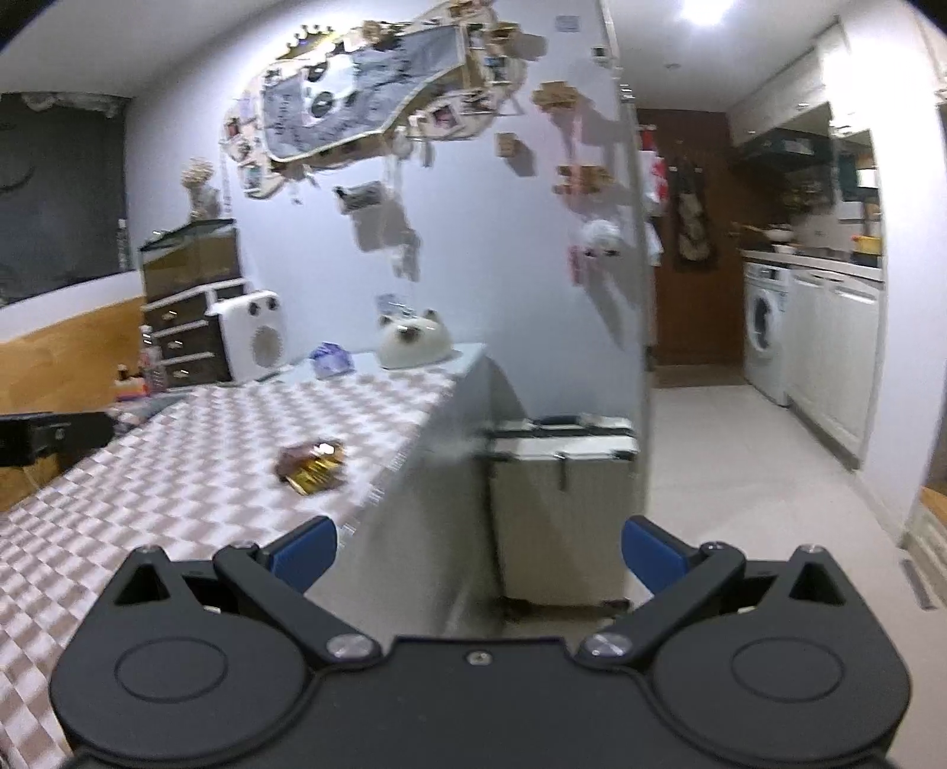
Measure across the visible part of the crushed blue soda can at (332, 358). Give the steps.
True size ≈ 9.5 cm
Edges: (312, 364), (350, 354)
Size in pixels = √((350 − 312)² + (364 − 354)²) = 39 px
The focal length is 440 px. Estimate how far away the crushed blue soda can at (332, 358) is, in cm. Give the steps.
Distance from the camera = focal length × true size ÷ size in pixels = 440 × 9.5 ÷ 39 = 107.2 cm
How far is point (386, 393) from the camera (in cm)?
82.4
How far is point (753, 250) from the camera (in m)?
2.421
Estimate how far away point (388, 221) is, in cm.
110.2
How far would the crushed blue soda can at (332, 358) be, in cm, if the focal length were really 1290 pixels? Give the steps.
Distance from the camera = focal length × true size ÷ size in pixels = 1290 × 9.5 ÷ 39 = 314.2 cm
